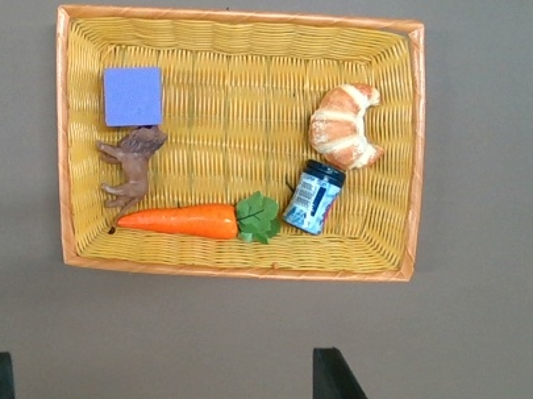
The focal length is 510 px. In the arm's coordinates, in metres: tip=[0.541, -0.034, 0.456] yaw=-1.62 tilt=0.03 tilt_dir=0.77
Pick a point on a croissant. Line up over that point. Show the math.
Croissant: at (337, 129)
Going straight down, the gripper lands at: (195, 186)
Error right in the image ≈ 0.159 m
Error up in the image ≈ 0.066 m
Image right, in the arm's axes = (cos(yaw), sin(yaw)) = (cos(-1.62), sin(-1.62)) = (-0.049, -0.999)
Image up, in the arm's axes = (-sin(yaw), cos(yaw)) = (0.999, -0.049)
Move = error right × image right + error up × image up = 0.159 × (-0.049, -0.999) + 0.066 × (0.999, -0.049) = (0.058, -0.162) m
New position = tip + move = (0.541, -0.034) + (0.058, -0.162) = (0.599, -0.196) m
Distance to move = √(0.058² + (-0.162)²) = 0.172 m
Already lined up (within 0.02 m)? 0.172 ≥ 0.02, so no
